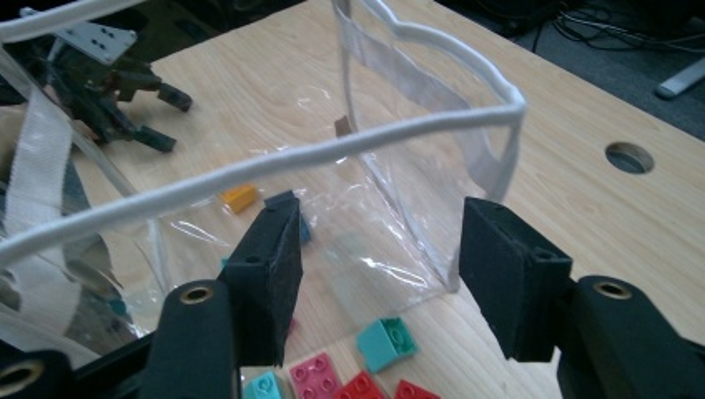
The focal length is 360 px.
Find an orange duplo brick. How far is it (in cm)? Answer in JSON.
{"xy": [238, 203], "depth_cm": 36.9}
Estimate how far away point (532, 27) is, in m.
1.652
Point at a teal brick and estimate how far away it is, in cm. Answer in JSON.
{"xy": [384, 341], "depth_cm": 27.3}
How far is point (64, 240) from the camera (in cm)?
12.7
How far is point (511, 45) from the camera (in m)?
0.536
